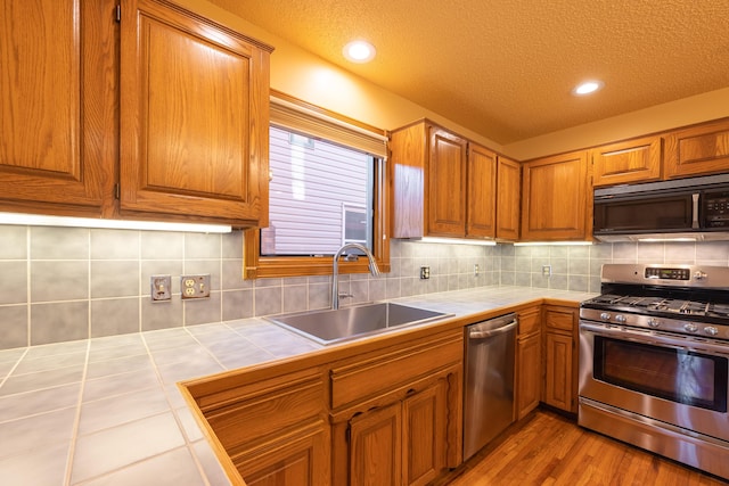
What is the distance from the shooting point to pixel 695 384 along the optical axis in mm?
1757

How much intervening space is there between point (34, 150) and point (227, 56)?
69 centimetres

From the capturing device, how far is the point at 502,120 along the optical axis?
8.82 ft

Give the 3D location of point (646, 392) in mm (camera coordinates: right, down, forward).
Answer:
(1702, 901, 1900)

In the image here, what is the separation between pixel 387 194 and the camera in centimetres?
220

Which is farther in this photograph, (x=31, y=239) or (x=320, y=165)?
(x=320, y=165)

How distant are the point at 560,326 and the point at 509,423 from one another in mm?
788

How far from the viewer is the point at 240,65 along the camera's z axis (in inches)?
48.9

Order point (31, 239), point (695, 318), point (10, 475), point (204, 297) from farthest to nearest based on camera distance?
1. point (695, 318)
2. point (204, 297)
3. point (31, 239)
4. point (10, 475)

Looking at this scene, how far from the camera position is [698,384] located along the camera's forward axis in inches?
68.8

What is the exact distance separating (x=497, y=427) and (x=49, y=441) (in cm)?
209

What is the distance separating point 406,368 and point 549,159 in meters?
2.28

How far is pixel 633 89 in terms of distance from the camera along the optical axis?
214 cm

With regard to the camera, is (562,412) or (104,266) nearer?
(104,266)

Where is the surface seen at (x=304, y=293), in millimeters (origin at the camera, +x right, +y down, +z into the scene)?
(-339, 284, 1785)

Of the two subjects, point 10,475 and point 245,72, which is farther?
point 245,72

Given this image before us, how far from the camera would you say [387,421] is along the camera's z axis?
1.33 metres

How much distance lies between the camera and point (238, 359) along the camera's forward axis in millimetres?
1025

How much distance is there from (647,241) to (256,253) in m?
2.82

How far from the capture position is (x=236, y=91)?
122cm

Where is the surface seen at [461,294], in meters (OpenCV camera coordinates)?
(0.79, 0.42, 2.55)

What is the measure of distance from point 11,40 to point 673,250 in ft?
11.7

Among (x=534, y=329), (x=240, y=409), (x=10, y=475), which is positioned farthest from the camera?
(x=534, y=329)
